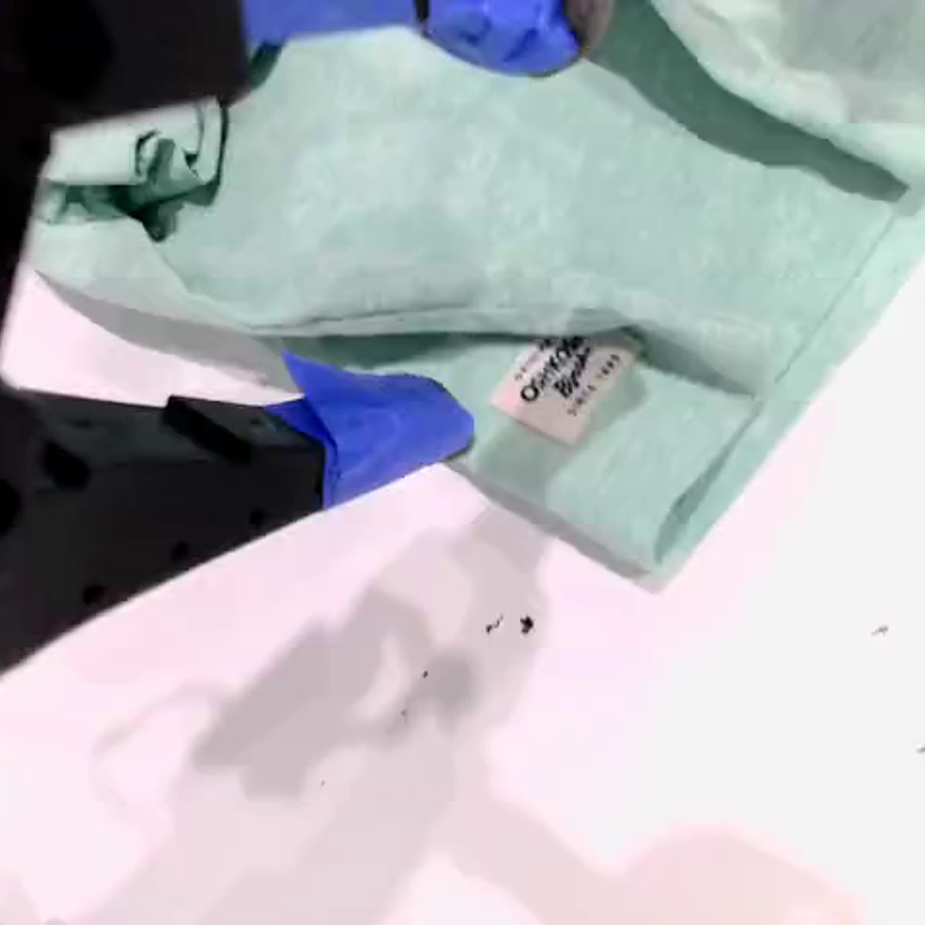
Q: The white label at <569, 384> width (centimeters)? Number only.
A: 1.9
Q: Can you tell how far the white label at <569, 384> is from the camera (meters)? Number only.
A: 0.123
